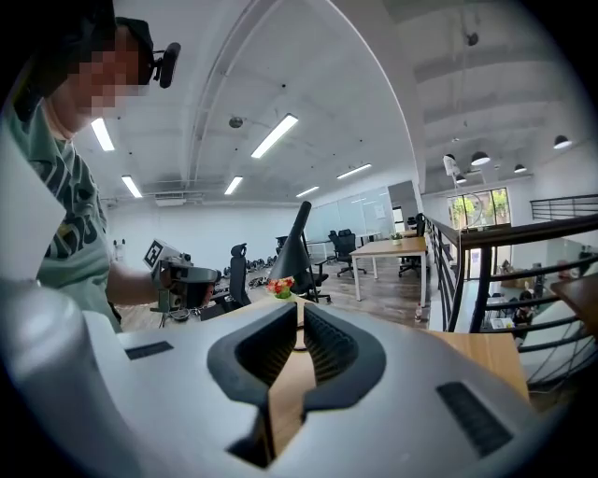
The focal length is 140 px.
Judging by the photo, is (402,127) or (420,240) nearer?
(420,240)

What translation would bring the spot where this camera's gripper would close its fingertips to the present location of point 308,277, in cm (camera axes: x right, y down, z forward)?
(12.9, 51.3, 175.7)

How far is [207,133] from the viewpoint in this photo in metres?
2.280

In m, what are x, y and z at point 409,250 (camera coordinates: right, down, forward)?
(1.265, 0.167, 1.377)

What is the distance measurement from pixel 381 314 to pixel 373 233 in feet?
12.445

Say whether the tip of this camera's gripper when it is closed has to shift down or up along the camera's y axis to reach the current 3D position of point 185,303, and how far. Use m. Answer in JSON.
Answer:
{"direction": "down", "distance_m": 0.097}

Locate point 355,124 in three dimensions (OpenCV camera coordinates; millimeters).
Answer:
(1429, -2871, 2916)

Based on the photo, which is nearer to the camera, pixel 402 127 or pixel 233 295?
pixel 233 295

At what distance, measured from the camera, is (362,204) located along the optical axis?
511.5 centimetres

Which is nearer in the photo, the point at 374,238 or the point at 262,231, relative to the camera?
the point at 374,238

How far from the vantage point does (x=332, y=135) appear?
3370mm

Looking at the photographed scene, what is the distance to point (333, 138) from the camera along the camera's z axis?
3.511 meters

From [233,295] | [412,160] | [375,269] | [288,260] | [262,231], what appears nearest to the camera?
[288,260]

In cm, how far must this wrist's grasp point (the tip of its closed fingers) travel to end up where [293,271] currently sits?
32.2

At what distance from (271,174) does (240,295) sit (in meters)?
4.846

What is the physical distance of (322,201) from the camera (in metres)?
6.262

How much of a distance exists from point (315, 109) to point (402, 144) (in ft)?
10.679

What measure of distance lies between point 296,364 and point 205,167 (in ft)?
16.097

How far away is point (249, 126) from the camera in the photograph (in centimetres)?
249.0

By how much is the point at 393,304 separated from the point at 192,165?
5.246m

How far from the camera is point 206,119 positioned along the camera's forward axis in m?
1.751

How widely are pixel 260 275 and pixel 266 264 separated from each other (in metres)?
1.299

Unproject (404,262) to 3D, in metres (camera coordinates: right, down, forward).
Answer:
(2.572, 0.658, 2.982)

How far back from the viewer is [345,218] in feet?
18.454

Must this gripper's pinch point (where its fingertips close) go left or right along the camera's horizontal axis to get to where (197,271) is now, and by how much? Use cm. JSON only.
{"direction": "left", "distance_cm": 19.0}

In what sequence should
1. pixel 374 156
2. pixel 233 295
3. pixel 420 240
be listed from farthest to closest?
pixel 374 156 → pixel 420 240 → pixel 233 295

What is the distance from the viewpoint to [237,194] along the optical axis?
5.011m
